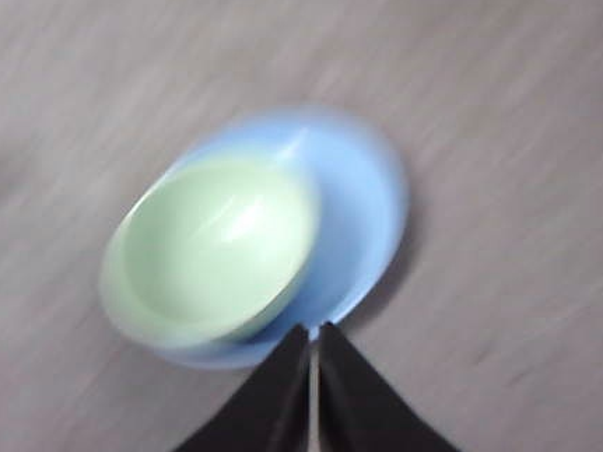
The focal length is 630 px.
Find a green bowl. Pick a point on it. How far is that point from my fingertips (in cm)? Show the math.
Where the fingertips would meet: at (315, 344), depth ≈ 12.3 cm
Green bowl: at (204, 260), depth ≈ 45.6 cm
Forward = object depth − fingertip depth = 45.6 − 12.3 = 33.3 cm
Right of the fingertips ≈ -7.7 cm
Down from the fingertips ≈ 2.0 cm
Total distance = √(forward² + right² + down²) = √(33.3² + (-7.7)² + 2.0²) = 34.2 cm
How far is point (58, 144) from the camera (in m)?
0.58
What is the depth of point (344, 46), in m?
0.59
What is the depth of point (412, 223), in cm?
45.1
